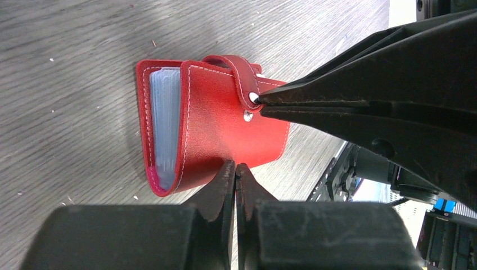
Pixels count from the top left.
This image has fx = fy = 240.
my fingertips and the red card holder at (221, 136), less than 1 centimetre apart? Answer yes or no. no
